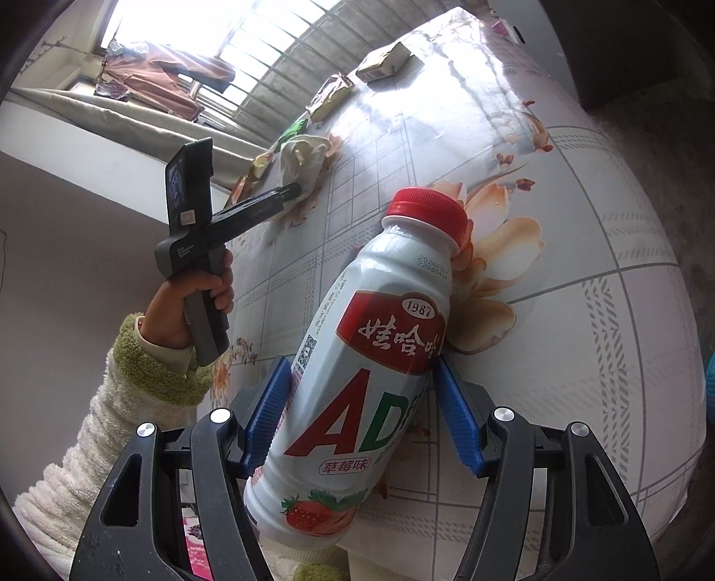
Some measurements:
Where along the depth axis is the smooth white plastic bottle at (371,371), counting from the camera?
9.2 centimeters.

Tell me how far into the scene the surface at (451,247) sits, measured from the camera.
About 10.9 centimeters from the camera.

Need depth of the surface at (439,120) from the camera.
The depth is 17.1 centimeters.

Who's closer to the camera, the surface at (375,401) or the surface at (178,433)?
The surface at (178,433) sits closer.

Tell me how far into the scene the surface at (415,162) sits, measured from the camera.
I'd say 17.6 centimeters.

